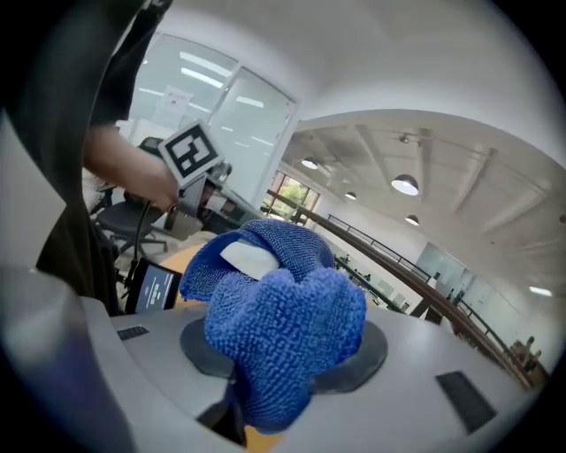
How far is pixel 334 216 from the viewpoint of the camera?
7309 mm

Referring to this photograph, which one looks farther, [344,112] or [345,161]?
[345,161]

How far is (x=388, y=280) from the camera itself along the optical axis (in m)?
4.998

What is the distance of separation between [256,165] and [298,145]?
3967 mm

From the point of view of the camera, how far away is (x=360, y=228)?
6049 mm

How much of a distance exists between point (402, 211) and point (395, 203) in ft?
1.467

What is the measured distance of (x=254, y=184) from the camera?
6.083ft

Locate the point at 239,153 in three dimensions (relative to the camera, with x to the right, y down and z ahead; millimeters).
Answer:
(-602, -979, 1593)

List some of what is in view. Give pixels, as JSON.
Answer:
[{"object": "blue cloth", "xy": [283, 327]}, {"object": "white tag", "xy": [248, 257]}]

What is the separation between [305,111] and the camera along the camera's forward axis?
159.0 centimetres

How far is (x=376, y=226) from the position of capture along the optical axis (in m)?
5.471

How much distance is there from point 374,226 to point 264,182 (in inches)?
227.60

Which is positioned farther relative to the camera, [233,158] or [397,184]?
[397,184]

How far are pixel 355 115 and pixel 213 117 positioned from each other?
64.62 inches

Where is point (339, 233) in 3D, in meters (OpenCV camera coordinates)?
(0.452, 0.048, 1.067)

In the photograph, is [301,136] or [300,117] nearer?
[300,117]

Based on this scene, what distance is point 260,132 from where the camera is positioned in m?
1.556

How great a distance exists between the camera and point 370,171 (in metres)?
4.554
